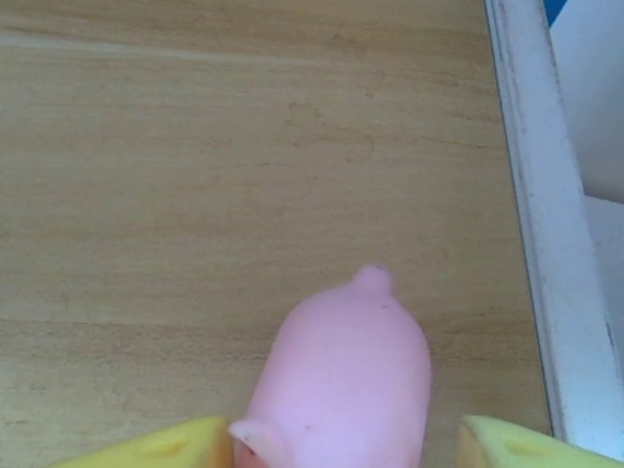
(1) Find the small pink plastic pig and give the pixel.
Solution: column 338, row 416
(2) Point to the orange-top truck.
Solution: can't see any orange-top truck
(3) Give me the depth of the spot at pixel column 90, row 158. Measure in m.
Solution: 0.133 metres
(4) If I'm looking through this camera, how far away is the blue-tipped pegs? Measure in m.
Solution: not in view
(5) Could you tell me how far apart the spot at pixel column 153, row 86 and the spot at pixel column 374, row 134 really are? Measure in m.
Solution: 0.054 metres
